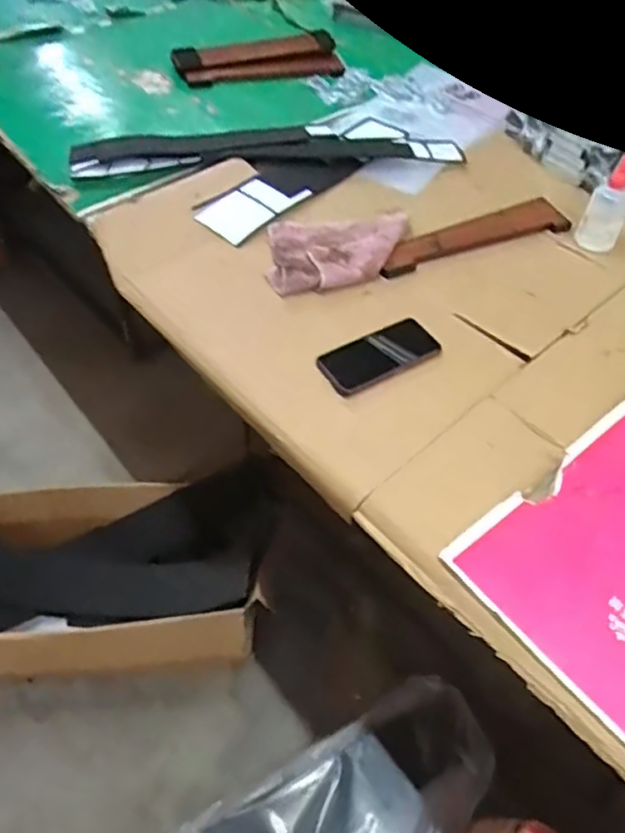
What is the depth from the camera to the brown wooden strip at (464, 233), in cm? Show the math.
Edges: (380, 272), (570, 220)
True size across the view: about 31.9 cm
Apparent size = sqrt((570 - 380)^2 + (272 - 220)^2) = 197 px
Focal length: about 660 px
Depth = focal length * true size / apparent size = 660 * 31.9 / 197 = 106.9 cm
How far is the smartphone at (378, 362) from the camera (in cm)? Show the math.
Edges: (326, 380), (428, 332)
True size across the view: about 15.5 cm
Apparent size = sqrt((428 - 326)^2 + (380 - 332)^2) = 113 px
Depth = focal length * true size / apparent size = 660 * 15.5 / 113 = 90.5 cm
